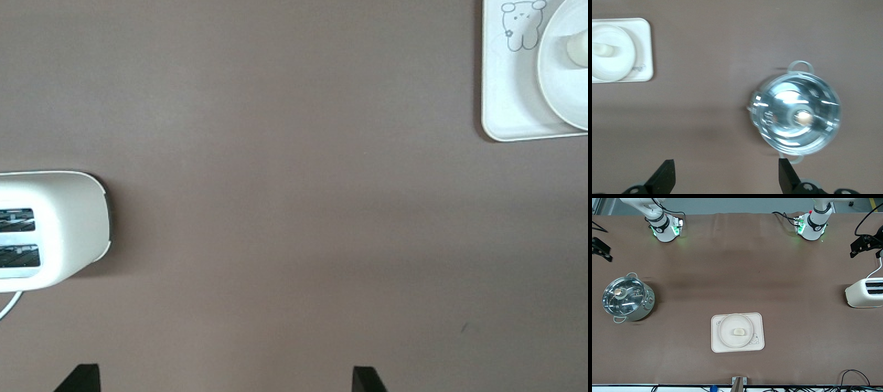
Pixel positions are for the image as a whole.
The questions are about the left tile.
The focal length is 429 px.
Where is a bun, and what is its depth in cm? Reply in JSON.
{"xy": [581, 45], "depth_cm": 57.2}
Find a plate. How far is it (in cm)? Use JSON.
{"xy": [573, 97], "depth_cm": 59.3}
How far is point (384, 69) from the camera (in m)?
0.592
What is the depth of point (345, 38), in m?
0.585
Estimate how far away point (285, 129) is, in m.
0.608
